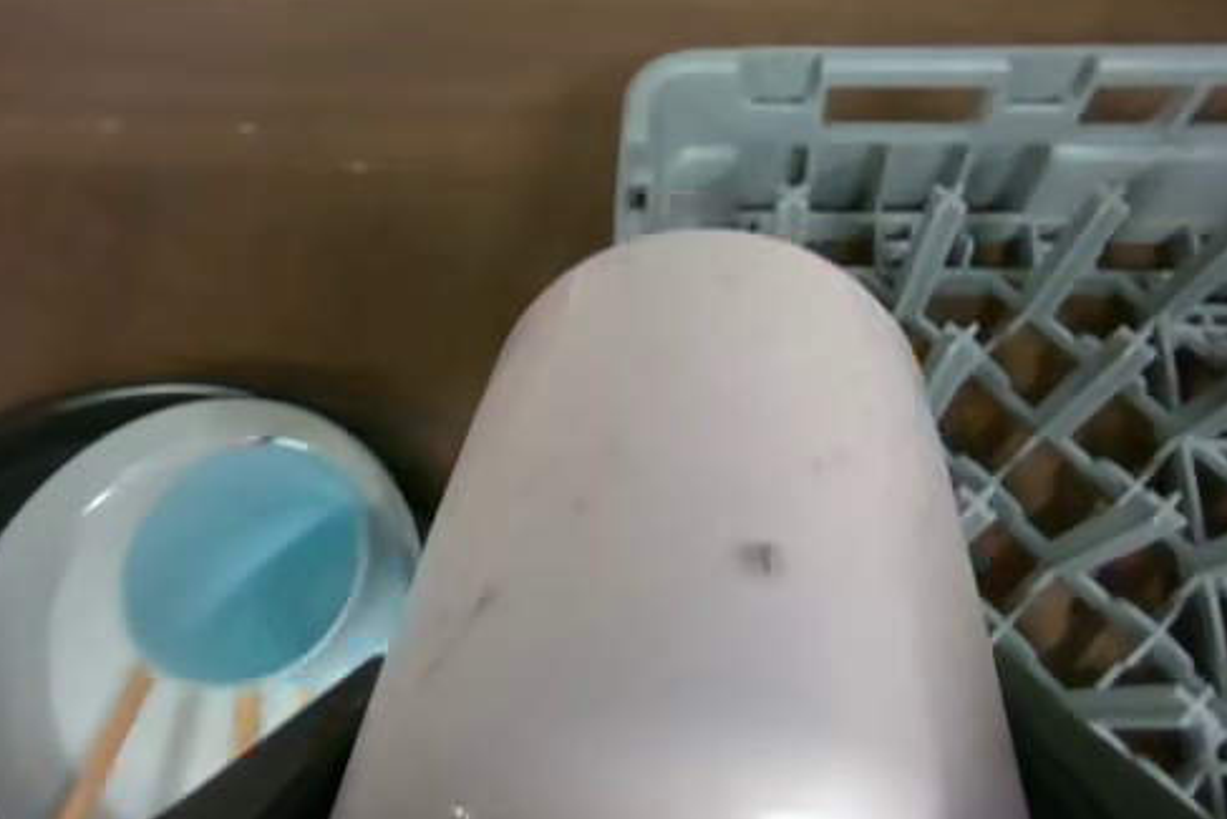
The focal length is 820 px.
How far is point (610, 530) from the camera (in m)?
0.07
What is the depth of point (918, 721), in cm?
6.5
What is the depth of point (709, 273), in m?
0.10
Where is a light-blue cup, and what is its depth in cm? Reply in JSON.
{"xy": [248, 555], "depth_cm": 28.0}
